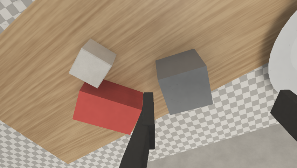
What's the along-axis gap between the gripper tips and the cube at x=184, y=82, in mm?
45 mm

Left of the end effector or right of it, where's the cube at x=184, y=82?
left

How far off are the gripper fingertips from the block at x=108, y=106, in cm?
11.8 cm

